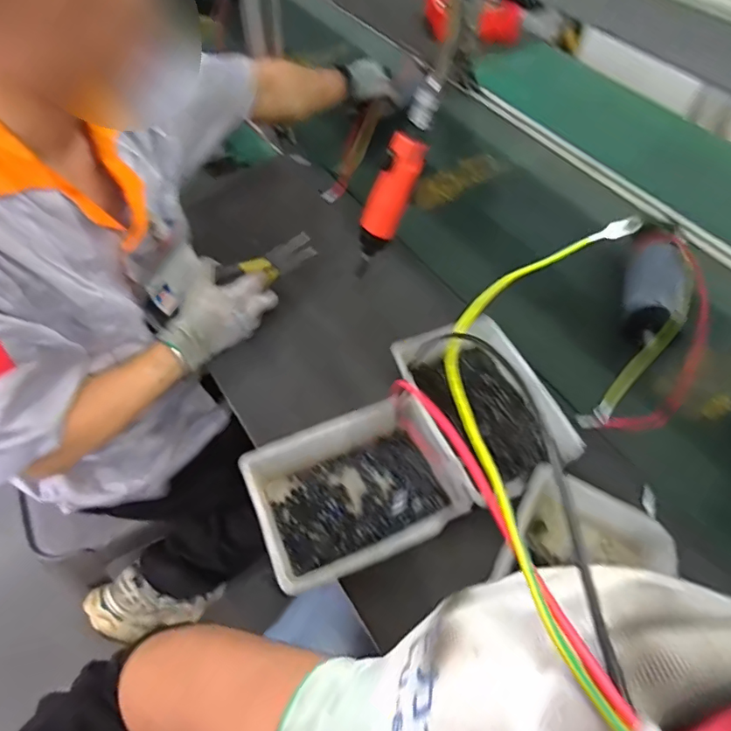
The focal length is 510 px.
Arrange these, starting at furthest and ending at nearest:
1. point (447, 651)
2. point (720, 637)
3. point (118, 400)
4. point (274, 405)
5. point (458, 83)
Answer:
1. point (458, 83)
2. point (274, 405)
3. point (118, 400)
4. point (447, 651)
5. point (720, 637)

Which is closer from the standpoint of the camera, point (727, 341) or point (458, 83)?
point (727, 341)

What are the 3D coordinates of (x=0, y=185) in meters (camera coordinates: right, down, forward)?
(-0.308, -0.152, 0.427)

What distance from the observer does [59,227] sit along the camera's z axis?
481 mm

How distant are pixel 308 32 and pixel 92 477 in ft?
3.510

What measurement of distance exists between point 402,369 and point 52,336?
1.168 ft

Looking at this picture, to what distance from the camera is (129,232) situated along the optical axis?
0.565 m

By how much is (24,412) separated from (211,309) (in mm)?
227

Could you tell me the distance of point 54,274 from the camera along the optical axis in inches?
18.16

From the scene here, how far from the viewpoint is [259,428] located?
666 mm

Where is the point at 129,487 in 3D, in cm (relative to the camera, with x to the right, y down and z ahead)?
(-30.8, 15.9, 66.0)

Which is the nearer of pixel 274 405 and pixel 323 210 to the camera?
pixel 274 405

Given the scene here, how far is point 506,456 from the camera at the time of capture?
1.873 ft

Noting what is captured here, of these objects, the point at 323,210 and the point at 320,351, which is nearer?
the point at 320,351

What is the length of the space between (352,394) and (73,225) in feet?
1.253

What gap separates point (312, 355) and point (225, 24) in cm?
103.7

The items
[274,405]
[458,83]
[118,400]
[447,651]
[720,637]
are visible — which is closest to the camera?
[720,637]

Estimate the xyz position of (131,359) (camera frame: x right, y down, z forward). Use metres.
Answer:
(-0.279, -0.007, 0.603)

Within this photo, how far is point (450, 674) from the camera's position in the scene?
0.135 m

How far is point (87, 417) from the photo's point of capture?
0.539m

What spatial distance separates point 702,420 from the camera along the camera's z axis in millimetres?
691

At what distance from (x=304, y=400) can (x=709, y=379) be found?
55.5 centimetres

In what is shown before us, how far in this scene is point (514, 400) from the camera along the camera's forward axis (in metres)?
0.610
